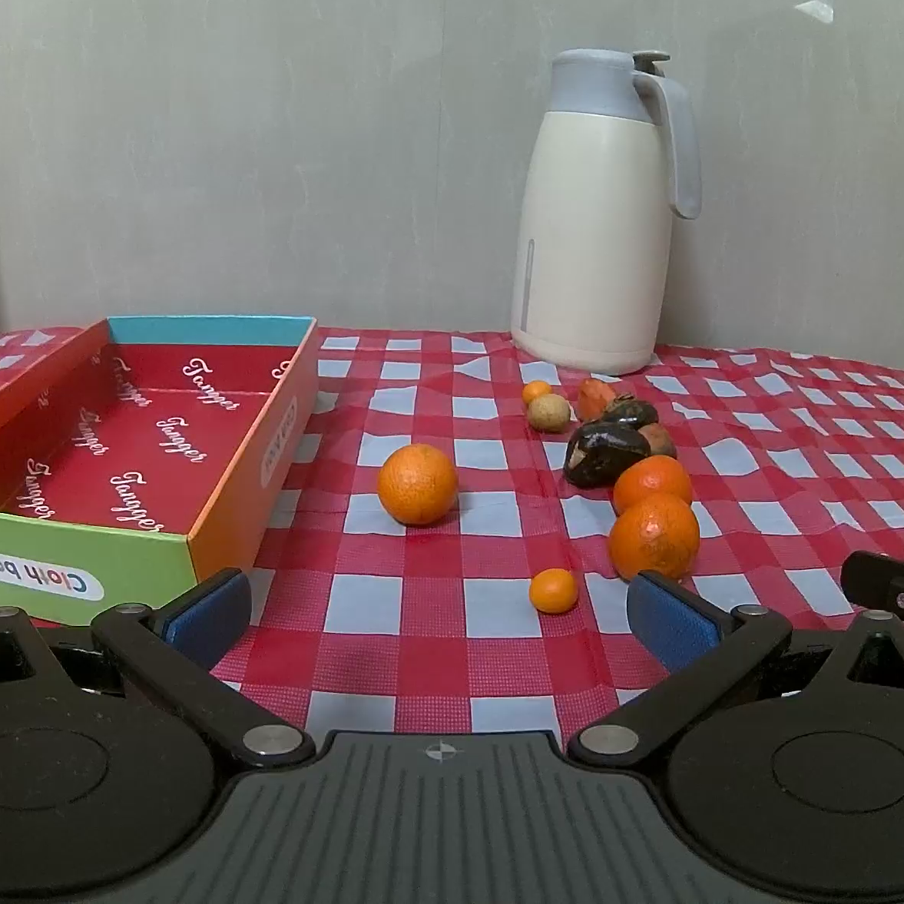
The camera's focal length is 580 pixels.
distant one of the lone orange at x=417, y=484, the open box at x=58, y=555	the lone orange
required jaw opening for the lone orange at x=417, y=484	3.8 cm
the grey lid at x=593, y=85 z distance from camera	36.7 cm
